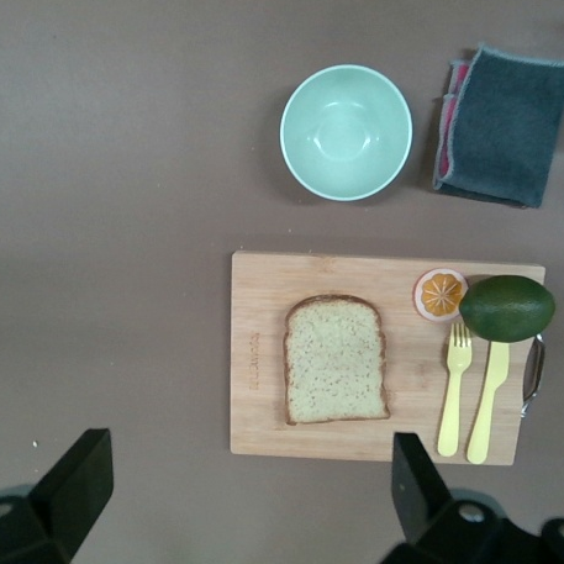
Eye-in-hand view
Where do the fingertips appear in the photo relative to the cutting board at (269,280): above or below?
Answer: Below
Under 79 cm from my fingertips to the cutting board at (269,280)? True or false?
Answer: True
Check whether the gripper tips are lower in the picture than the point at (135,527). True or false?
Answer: False
